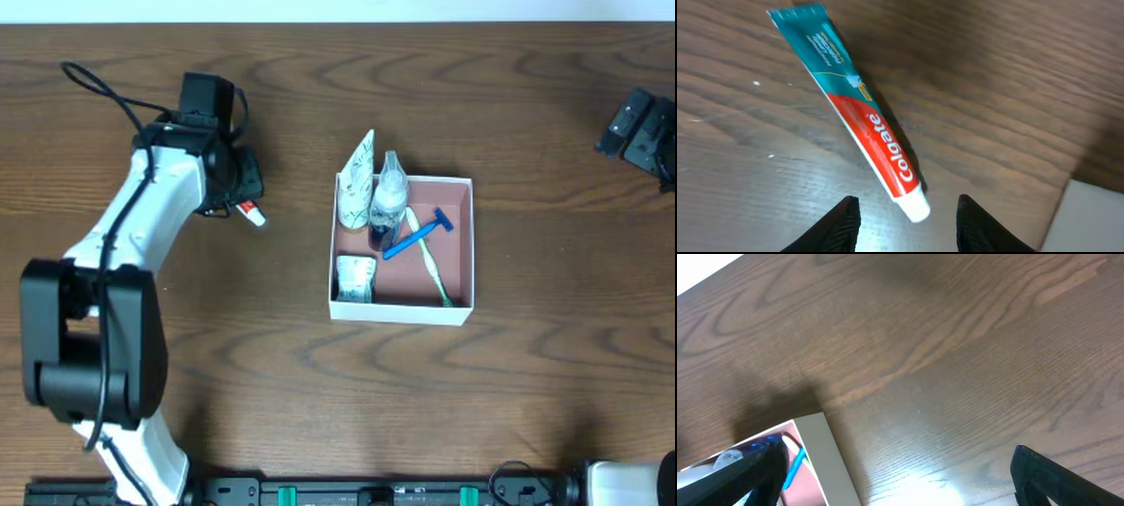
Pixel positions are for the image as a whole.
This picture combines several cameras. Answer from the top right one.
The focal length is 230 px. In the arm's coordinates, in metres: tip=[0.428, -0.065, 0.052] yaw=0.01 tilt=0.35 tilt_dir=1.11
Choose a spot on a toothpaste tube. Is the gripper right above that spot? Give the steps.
Toothpaste tube: pixel (865, 126)
Where the gripper would land: (889, 175)
Offset right in the image: about -0.014 m
Offset up in the image: about 0.029 m
Image right, in the arm's axes = (cos(yaw), sin(yaw)) = (cos(0.01), sin(0.01)) = (1.000, 0.010)
Image up, in the arm's axes = (-sin(yaw), cos(yaw)) = (-0.010, 1.000)
Move = offset right * image right + offset up * image up = -0.014 * (1.000, 0.010) + 0.029 * (-0.010, 1.000) = (-0.014, 0.029) m
Goal = tip + move = (0.428, -0.065) + (-0.014, 0.029) = (0.414, -0.036) m
Length of the move = sqrt((-0.014)^2 + 0.029^2) = 0.032 m
Lined up (within 0.02 m)? 0.032 >= 0.02, so no
